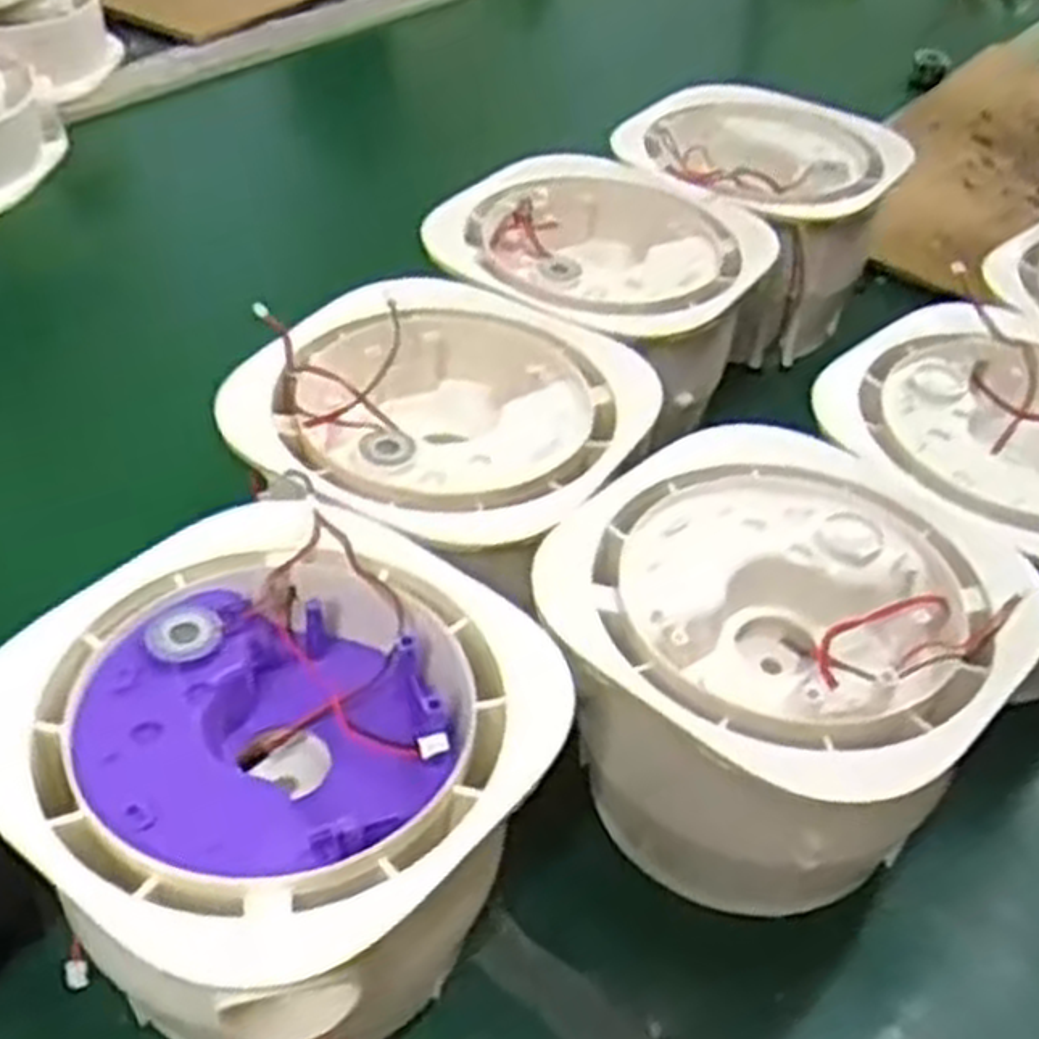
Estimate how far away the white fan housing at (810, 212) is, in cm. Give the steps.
Edge pixels: (680, 89), (824, 344)
Actual size ≈ 15.9 cm
Size in pixels = sqrt((824 - 680)^2 + (344 - 89)^2) = 293 px
Focal length ≈ 1200 px
Distance from the camera = focal length * actual size / size in pixels = 1200 * 15.9 / 293 = 65.1 cm
